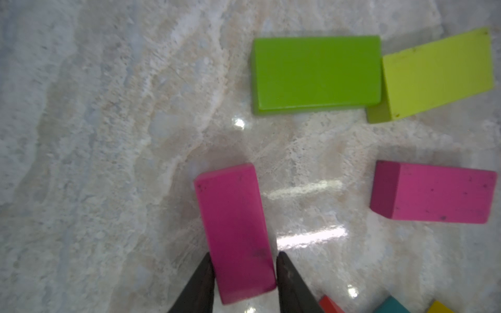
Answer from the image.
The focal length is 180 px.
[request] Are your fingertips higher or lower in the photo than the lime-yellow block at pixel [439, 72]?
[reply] Lower.
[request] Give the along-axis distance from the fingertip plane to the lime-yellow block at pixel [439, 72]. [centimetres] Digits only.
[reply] 3.2
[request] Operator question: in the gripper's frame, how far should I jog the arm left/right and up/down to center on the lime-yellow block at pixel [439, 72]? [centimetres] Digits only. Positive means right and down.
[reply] 9.4, -8.5
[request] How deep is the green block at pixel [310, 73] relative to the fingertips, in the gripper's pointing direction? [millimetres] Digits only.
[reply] 24
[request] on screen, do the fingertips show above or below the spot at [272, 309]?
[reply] Above.
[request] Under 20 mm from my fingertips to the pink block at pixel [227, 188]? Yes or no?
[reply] No.
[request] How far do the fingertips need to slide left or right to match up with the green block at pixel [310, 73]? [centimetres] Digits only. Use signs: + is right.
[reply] 2.9
